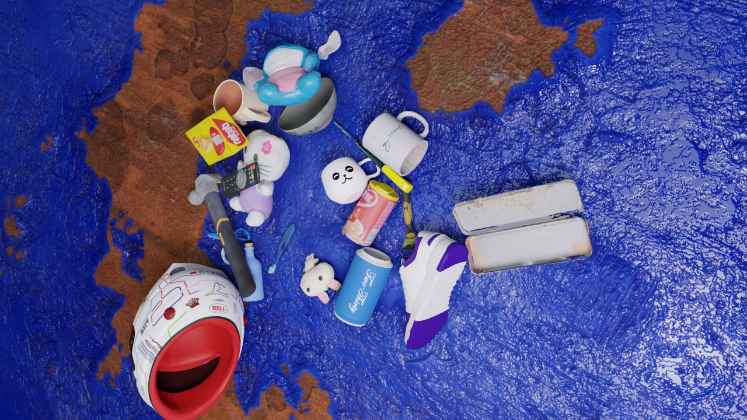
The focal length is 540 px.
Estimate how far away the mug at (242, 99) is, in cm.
118.1
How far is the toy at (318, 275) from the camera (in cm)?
115.0
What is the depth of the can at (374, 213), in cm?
107.5
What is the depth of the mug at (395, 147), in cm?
104.1
